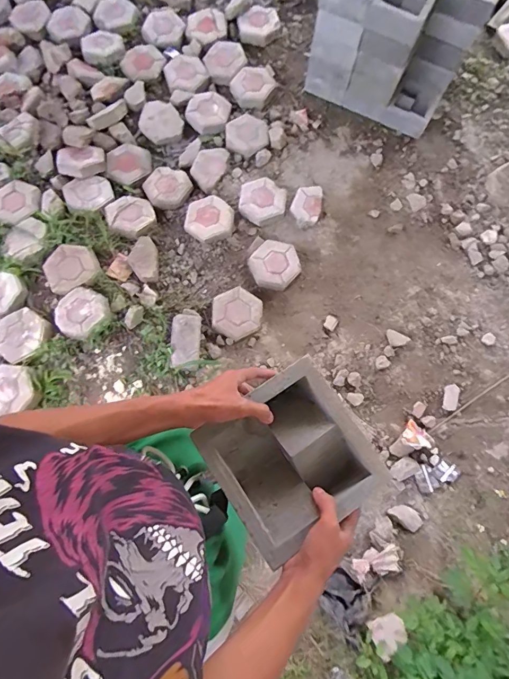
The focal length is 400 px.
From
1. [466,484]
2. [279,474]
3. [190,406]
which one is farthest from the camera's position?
[466,484]

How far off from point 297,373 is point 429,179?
64.02 inches

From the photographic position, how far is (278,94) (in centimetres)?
186.3

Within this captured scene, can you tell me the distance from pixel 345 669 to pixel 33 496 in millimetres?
1407

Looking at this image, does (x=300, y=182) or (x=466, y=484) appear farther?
(x=300, y=182)

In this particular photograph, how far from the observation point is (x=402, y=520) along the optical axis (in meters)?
1.409

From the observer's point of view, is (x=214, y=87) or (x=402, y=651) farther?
(x=214, y=87)

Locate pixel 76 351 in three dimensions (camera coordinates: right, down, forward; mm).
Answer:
(-667, 42, 1468)

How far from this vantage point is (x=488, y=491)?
4.741ft

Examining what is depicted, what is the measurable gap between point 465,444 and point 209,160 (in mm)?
1566

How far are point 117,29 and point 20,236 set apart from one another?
1168 mm

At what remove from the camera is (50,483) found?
10.80 inches

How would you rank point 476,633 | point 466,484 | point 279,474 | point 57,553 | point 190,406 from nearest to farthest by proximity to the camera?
point 57,553
point 190,406
point 279,474
point 476,633
point 466,484

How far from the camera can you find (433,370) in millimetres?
1595

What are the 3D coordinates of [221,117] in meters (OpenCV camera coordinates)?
(-0.154, -1.042, 1.818)

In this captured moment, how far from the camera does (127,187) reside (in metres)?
1.691

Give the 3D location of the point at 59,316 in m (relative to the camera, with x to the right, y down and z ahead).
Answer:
(-0.737, -0.089, 1.476)

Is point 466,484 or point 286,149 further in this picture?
point 286,149

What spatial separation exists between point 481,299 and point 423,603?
3.677 ft

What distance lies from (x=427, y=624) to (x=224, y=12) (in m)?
2.584

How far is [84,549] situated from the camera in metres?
0.257

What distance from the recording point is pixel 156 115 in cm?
174.7

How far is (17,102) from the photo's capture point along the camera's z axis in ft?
5.604
